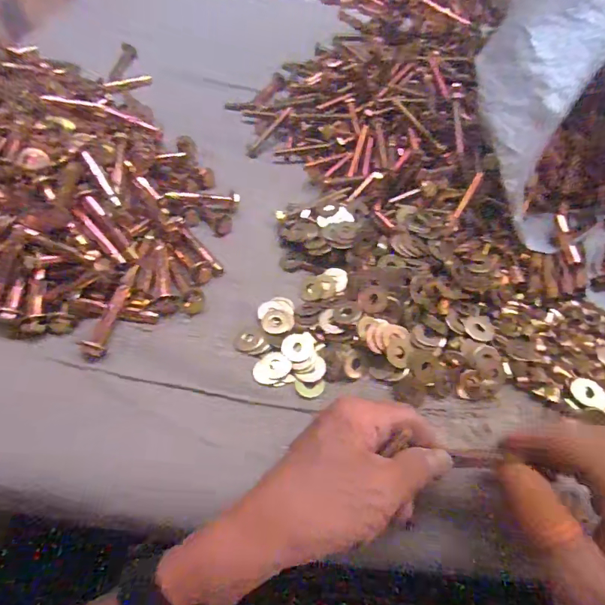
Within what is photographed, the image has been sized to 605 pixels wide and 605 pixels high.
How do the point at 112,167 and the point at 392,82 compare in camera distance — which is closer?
the point at 112,167

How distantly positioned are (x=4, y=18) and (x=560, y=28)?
60.8 cm

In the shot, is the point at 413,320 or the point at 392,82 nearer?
the point at 413,320

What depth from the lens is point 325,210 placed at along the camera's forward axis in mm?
366

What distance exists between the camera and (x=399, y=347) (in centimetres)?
29.9

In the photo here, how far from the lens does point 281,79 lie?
0.503 metres

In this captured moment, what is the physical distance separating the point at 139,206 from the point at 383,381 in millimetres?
249

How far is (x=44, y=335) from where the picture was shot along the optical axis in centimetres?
30.4

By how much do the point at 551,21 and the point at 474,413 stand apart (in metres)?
0.294

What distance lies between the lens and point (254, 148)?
0.441 metres

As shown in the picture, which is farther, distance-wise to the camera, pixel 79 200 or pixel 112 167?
pixel 112 167

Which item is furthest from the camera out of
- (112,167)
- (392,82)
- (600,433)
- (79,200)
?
(392,82)

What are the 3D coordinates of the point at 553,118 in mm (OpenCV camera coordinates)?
(176, -128, 297)

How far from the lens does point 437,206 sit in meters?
0.363

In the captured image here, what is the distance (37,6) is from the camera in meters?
0.554

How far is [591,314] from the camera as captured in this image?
0.329m

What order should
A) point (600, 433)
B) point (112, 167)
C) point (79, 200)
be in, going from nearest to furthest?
point (600, 433) → point (79, 200) → point (112, 167)

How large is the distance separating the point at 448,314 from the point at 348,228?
104 millimetres

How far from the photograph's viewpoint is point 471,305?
32.4 centimetres

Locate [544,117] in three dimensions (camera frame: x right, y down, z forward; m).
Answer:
(0.173, -0.132, 0.304)

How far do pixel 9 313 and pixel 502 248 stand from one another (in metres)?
0.380

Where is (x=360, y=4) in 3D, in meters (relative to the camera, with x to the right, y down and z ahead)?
(0.084, -0.430, 0.615)

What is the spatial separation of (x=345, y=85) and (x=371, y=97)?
3.4 cm
